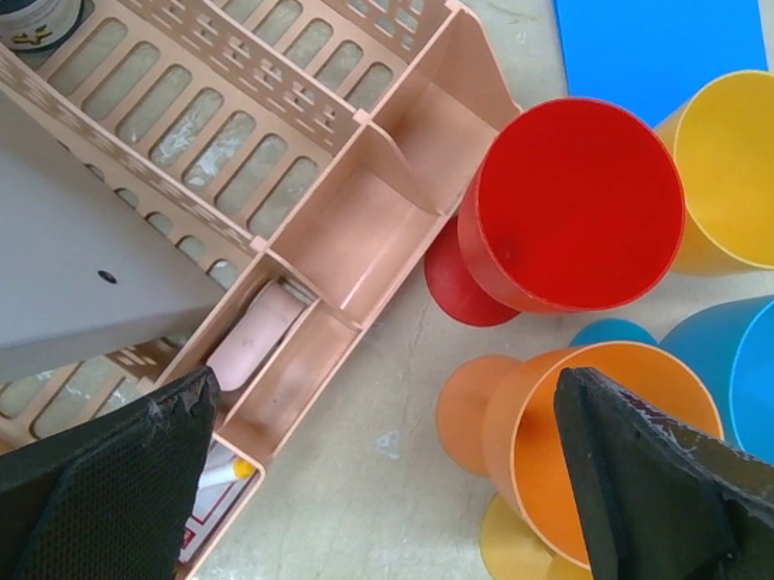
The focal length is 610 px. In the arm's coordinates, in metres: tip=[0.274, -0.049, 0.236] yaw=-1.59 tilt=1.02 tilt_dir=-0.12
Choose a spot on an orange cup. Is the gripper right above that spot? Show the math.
Orange cup: at (524, 395)
Going straight down, the gripper lands at: (353, 384)
Error right in the picture: about 0.054 m
Error up in the picture: about -0.004 m
Picture right, in the arm's axes = (cos(yaw), sin(yaw)) = (cos(-1.59), sin(-1.59)) = (-0.019, -1.000)
Picture up, in the arm's axes = (-sin(yaw), cos(yaw)) = (1.000, -0.019)
Move = error right * picture right + error up * picture up = 0.054 * (-0.019, -1.000) + (-0.004) * (1.000, -0.019) = (-0.005, -0.054) m
Goal = tip + move = (0.274, -0.049) + (-0.005, -0.054) = (0.269, -0.103) m
Distance to move = sqrt((-0.005)^2 + (-0.054)^2) = 0.054 m
Lined up (within 0.02 m)? 0.054 >= 0.02, so no
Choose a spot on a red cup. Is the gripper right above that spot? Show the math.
Red cup: at (561, 243)
Going straight down, the gripper lands at: (353, 384)
Error right in the picture: about 0.093 m
Error up in the picture: about 0.067 m
Picture right, in the arm's axes = (cos(yaw), sin(yaw)) = (cos(-1.59), sin(-1.59)) = (-0.019, -1.000)
Picture up, in the arm's axes = (-sin(yaw), cos(yaw)) = (1.000, -0.019)
Move = error right * picture right + error up * picture up = 0.093 * (-0.019, -1.000) + 0.067 * (1.000, -0.019) = (0.065, -0.094) m
Goal = tip + move = (0.274, -0.049) + (0.065, -0.094) = (0.339, -0.143) m
Distance to move = sqrt(0.065^2 + (-0.094)^2) = 0.114 m
Lined up (within 0.02 m)? 0.114 >= 0.02, so no
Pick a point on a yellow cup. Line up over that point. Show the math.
Yellow cup: at (753, 137)
Going straight down, the gripper lands at: (353, 384)
Error right in the picture: about 0.176 m
Error up in the picture: about 0.113 m
Picture right, in the arm's axes = (cos(yaw), sin(yaw)) = (cos(-1.59), sin(-1.59)) = (-0.019, -1.000)
Picture up, in the arm's axes = (-sin(yaw), cos(yaw)) = (1.000, -0.019)
Move = error right * picture right + error up * picture up = 0.176 * (-0.019, -1.000) + 0.113 * (1.000, -0.019) = (0.110, -0.178) m
Goal = tip + move = (0.274, -0.049) + (0.110, -0.178) = (0.384, -0.227) m
Distance to move = sqrt(0.110^2 + (-0.178)^2) = 0.209 m
Lined up to begin with (within 0.02 m)? 0.209 >= 0.02, so no
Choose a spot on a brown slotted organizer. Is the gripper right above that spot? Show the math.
Brown slotted organizer: at (315, 11)
Going straight down, the gripper lands at: (353, 384)
Error right in the picture: about -0.032 m
Error up in the picture: about 0.235 m
Picture right, in the arm's axes = (cos(yaw), sin(yaw)) = (cos(-1.59), sin(-1.59)) = (-0.019, -1.000)
Picture up, in the arm's axes = (-sin(yaw), cos(yaw)) = (1.000, -0.019)
Move = error right * picture right + error up * picture up = -0.032 * (-0.019, -1.000) + 0.235 * (1.000, -0.019) = (0.236, 0.028) m
Goal = tip + move = (0.274, -0.049) + (0.236, 0.028) = (0.510, -0.021) m
Distance to move = sqrt(0.236^2 + 0.028^2) = 0.238 m
Lined up (within 0.02 m)? 0.238 >= 0.02, so no
